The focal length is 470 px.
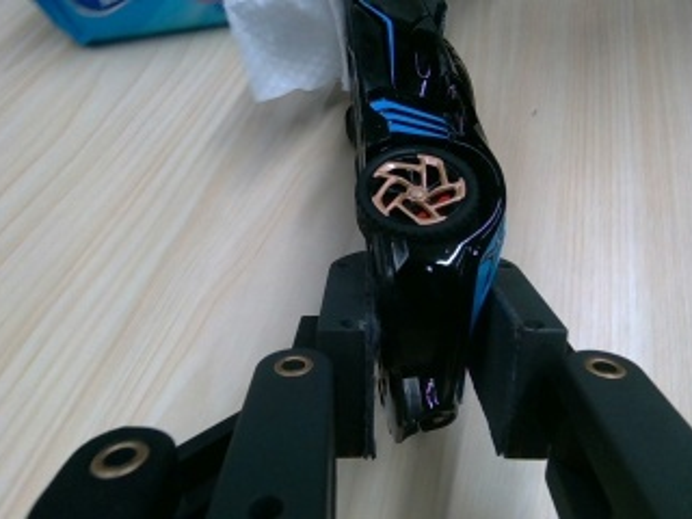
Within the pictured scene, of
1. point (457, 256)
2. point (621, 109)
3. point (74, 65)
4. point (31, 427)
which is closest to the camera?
point (457, 256)

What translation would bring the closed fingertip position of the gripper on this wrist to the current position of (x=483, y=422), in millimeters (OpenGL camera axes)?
(19, -36, -9)

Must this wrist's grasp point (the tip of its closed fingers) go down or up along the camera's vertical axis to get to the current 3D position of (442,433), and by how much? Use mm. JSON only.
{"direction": "down", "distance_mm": 38}

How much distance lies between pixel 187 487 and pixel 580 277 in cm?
12.5

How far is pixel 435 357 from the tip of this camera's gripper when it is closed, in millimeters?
31

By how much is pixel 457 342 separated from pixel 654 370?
3.11 inches

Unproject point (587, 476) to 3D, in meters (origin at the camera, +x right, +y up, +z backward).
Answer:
(0.033, -0.030, -0.061)

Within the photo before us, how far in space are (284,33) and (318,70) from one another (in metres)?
0.018

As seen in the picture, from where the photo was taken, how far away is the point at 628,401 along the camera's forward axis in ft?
0.194

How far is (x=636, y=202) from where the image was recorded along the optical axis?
156 mm

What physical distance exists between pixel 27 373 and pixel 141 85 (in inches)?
5.37

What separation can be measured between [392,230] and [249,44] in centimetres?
11.3

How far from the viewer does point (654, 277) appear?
139 millimetres

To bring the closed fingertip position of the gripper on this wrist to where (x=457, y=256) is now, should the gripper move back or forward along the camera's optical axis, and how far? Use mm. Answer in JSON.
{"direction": "back", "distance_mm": 35}

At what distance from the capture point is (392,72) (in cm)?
10.4

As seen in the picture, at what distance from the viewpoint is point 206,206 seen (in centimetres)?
17.4

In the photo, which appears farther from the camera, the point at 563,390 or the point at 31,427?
the point at 31,427

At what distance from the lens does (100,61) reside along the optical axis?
0.235 metres

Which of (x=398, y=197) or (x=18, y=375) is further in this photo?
(x=18, y=375)

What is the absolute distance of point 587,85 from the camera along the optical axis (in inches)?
7.56

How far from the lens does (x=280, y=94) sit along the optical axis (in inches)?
6.70

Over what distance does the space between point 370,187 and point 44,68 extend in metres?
0.225

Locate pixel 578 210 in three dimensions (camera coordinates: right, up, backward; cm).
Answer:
(8.0, 1.7, -15.6)

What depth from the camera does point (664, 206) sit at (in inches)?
6.04

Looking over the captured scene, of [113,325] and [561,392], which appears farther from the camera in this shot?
[113,325]

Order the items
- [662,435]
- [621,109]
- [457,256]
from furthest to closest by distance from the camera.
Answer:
1. [621,109]
2. [457,256]
3. [662,435]

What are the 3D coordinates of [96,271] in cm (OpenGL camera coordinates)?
(-8.3, -0.4, -16.3)
